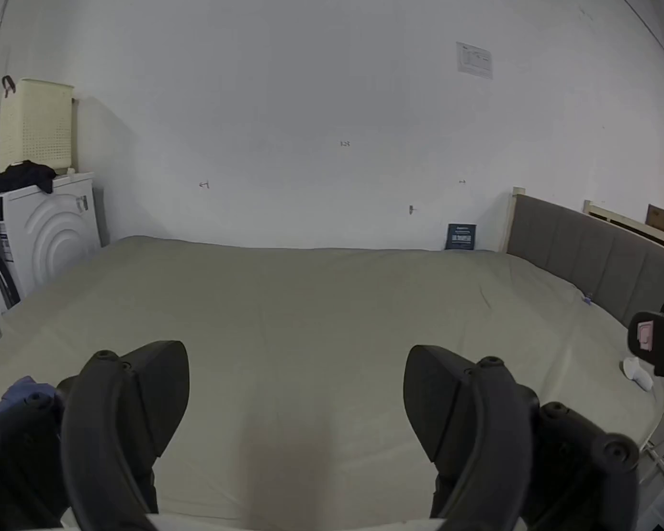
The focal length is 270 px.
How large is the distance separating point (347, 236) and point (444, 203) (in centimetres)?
52.1

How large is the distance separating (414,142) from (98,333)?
4.516 ft

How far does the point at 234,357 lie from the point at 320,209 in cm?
83.3

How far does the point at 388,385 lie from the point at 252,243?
3.129 ft

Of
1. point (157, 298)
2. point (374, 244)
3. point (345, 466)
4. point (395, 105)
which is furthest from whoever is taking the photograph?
point (374, 244)

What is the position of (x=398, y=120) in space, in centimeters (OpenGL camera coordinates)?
(31.6, 64.3, -109.0)

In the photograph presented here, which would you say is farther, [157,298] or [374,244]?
[374,244]

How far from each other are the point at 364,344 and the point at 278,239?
773 millimetres

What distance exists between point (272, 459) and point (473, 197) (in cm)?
139.1

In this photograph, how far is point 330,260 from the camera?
1.075m

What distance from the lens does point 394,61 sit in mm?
976

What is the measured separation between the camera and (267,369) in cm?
52.0

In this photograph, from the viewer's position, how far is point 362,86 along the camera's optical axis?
1.015m

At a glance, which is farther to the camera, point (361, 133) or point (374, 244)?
point (374, 244)

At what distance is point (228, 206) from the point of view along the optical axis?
1169mm

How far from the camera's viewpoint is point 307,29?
0.880 meters

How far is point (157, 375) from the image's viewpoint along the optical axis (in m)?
0.075

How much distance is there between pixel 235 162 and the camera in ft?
3.590

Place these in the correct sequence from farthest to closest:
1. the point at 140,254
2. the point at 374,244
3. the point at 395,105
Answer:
the point at 374,244
the point at 395,105
the point at 140,254

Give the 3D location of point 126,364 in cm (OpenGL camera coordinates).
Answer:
(-6.5, -3.5, -6.8)

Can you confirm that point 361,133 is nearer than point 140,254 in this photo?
No

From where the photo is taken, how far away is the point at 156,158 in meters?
1.039

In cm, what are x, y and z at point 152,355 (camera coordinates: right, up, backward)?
(-6.1, -3.4, -7.8)
